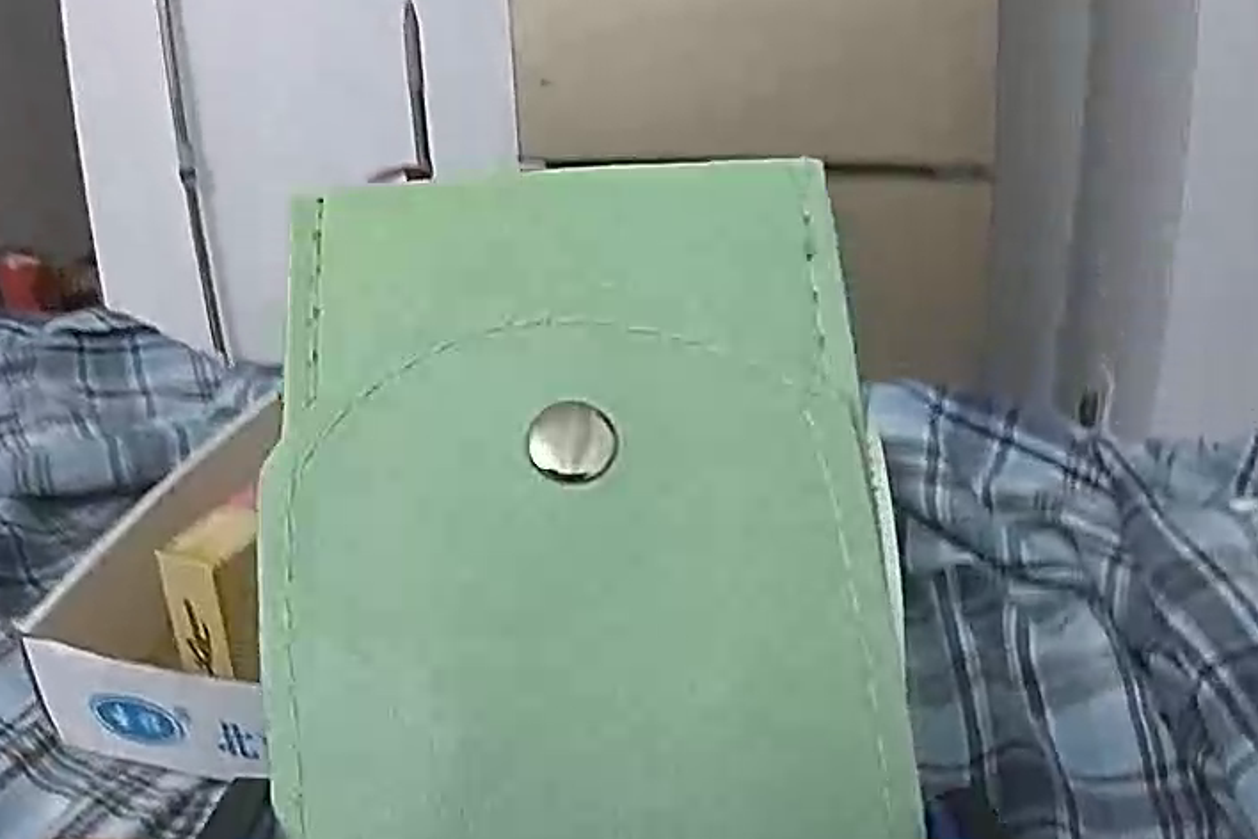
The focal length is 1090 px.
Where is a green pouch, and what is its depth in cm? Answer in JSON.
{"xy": [605, 722], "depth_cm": 11.2}
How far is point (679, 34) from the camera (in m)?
1.063
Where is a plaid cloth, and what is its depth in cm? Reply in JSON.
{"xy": [1138, 642], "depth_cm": 30.9}
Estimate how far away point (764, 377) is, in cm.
12.4
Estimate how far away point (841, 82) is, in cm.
106.1
